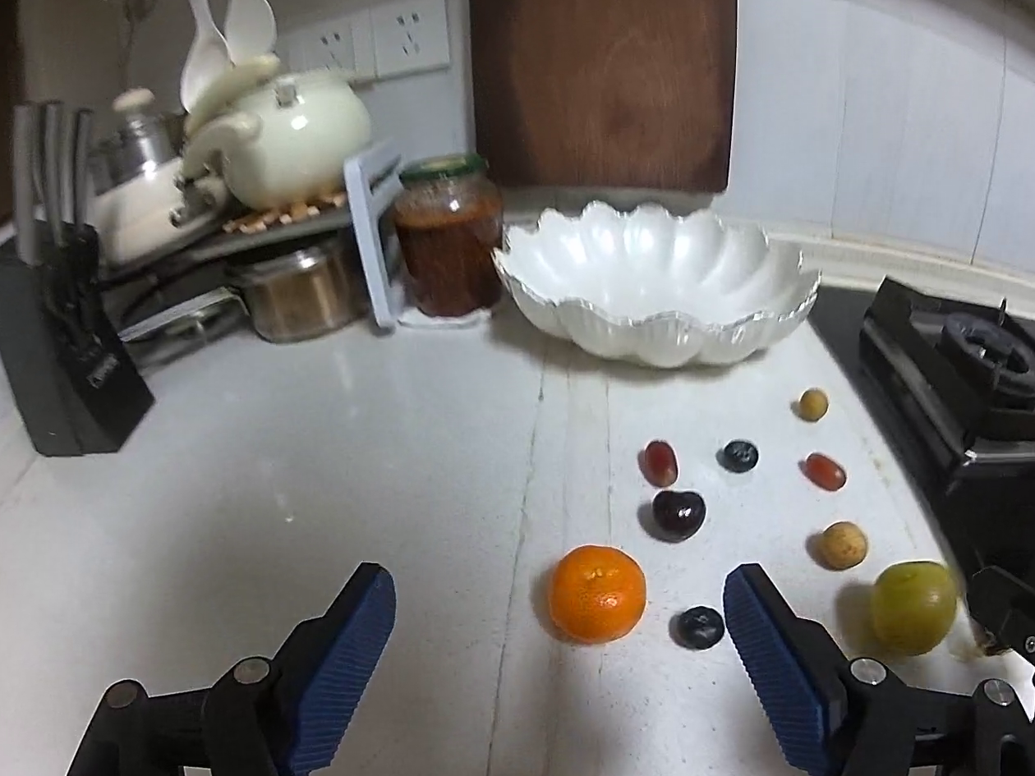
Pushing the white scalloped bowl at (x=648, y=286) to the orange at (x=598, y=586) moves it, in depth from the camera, closer
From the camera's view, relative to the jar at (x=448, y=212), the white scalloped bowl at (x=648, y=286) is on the right.
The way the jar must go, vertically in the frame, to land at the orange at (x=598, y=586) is down.
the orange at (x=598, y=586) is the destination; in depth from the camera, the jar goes closer
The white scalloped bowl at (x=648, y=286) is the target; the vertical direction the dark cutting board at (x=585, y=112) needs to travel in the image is down.
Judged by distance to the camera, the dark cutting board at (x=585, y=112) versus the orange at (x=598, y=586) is farther.
